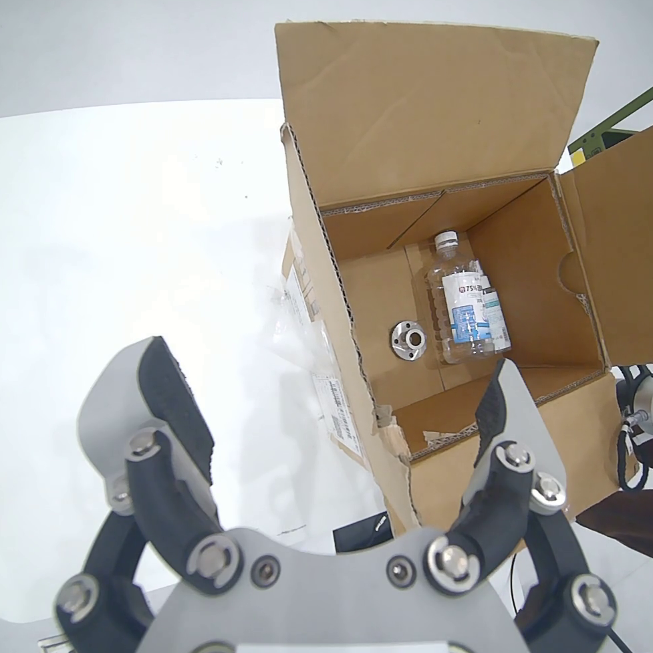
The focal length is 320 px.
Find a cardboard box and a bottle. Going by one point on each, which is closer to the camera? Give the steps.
Cardboard box: at (413, 131), depth ~ 25.9 cm
Bottle: at (454, 283), depth ~ 42.0 cm
Compare the depths: 25.9 < 42.0
Closer: cardboard box
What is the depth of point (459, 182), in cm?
31.1
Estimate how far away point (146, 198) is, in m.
0.387
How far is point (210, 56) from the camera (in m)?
1.041
